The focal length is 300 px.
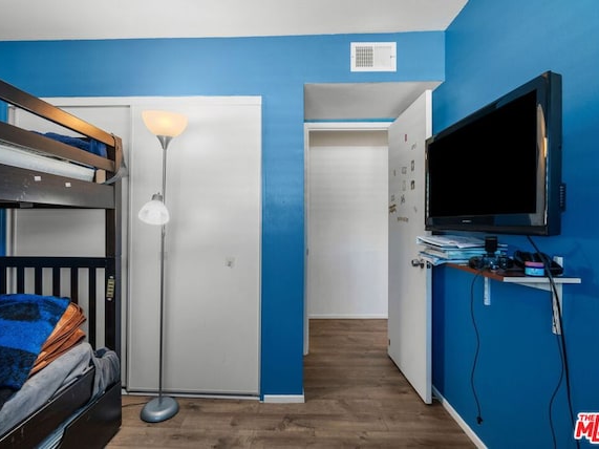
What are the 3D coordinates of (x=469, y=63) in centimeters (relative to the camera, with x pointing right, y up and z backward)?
(100, 95, -178)

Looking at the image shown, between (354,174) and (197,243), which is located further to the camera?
(354,174)

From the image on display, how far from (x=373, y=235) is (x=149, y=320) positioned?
275cm

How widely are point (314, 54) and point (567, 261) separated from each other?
73.8 inches

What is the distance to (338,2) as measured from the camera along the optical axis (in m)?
1.78

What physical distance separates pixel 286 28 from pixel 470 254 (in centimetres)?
182

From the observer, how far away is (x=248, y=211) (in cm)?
207

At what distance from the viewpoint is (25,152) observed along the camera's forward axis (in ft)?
3.92

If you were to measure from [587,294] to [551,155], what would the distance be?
479mm

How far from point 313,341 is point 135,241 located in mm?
1966

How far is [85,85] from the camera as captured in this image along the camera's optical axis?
6.88 feet

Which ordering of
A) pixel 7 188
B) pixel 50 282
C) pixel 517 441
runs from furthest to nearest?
pixel 50 282, pixel 517 441, pixel 7 188

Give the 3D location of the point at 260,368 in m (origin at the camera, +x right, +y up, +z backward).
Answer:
(-0.27, -1.00, -2.05)

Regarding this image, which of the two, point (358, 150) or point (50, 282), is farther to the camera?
point (358, 150)

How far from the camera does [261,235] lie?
6.81 ft

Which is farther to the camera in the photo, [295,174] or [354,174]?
[354,174]

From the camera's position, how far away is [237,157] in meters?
2.07

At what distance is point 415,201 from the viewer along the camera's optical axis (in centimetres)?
209

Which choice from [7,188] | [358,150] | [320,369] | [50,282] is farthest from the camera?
[358,150]

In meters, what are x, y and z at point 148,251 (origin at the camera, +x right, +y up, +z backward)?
(-1.07, -0.19, -2.05)

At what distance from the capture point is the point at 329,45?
2095mm

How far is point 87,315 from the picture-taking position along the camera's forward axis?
198 cm

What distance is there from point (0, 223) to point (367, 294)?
3611mm
